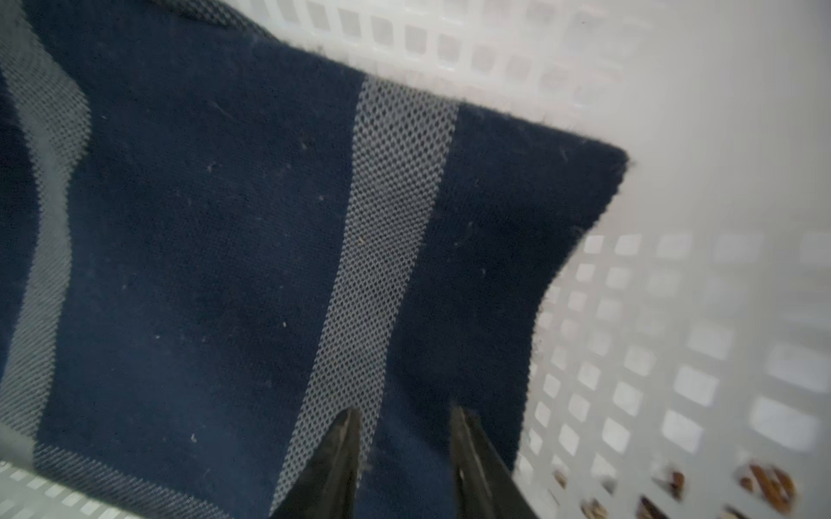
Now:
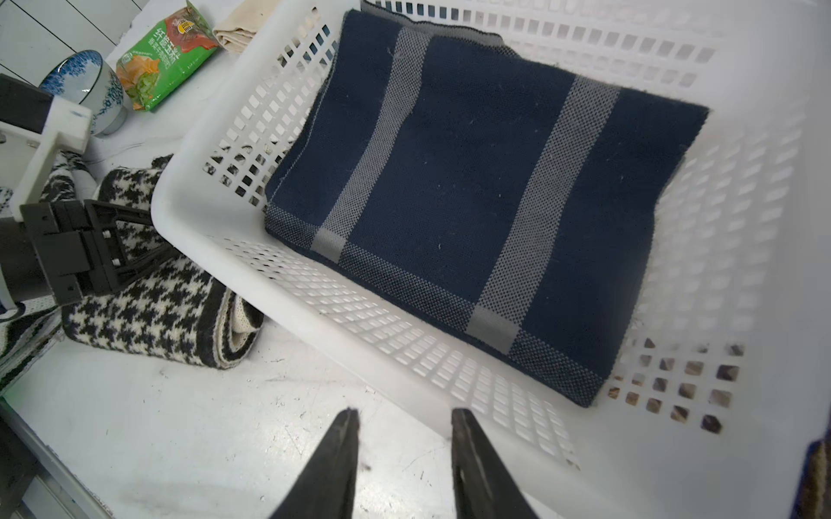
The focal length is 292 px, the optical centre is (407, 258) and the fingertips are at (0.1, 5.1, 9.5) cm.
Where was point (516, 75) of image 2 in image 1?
[236, 82]
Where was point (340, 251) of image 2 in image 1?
[31, 460]
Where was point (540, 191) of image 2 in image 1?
[354, 304]
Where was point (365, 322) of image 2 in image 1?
out of view
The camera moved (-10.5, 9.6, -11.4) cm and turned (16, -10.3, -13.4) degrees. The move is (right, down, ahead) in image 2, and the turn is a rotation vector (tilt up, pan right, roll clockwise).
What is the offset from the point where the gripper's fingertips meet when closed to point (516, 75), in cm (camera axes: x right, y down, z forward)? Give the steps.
Same point in image 1: (236, 82)
Lens distortion: small
Corrected for the turn = (236, 82) rotated by (-16, 10.3, 13.4) degrees = (343, 165)
Parallax in x = 343 - 516 = -173 px
Pixels from centre = 343 - 407 = -64 px
Depth = (focal length * move right - pixels from centre * move ahead) / parallax = (292 * (-10.5) - (-64) * (-11.4)) / (-173) = (-3066 - 729.6) / (-173) = -3795.6 / (-173) = 21.9 cm
Right of the camera: about 8.2 cm
Down from the camera: about -12.8 cm
From the fingertips = (right, down, depth) - fingertips = (8.2, -12.8, 21.9) - (0.1, 5.1, 9.5) = (8.1, -17.9, 12.4) cm
Is that point where the fingertips would close? no
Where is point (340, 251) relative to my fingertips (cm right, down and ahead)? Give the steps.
Same point in image 1: (31, 460)
Lens distortion: small
Corrected for the turn = (31, 460) rotated by (-16, 10.3, 13.4) degrees = (52, 449)
Parallax in x = 52 - 340 = -288 px
Pixels from centre = 52 - 407 = -355 px
Depth = (focal length * move right - pixels from centre * move ahead) / parallax = (292 * (-10.5) - (-355) * (-11.4)) / (-288) = (-3066 - 4047) / (-288) = -7113 / (-288) = 24.7 cm
Right of the camera = (x - centre x) * depth / focal length = (340 - 407) * 24.7 / 292 = -5.7 cm
Down from the camera = (y - centre y) * depth / focal length = (251 - 258) * 24.7 / 292 = -0.6 cm
From the fingertips = (right, down, depth) - fingertips = (-5.7, -0.6, 24.7) - (0.1, 5.1, 9.5) = (-5.8, -5.7, 15.2) cm
Is that point where the fingertips would close? no
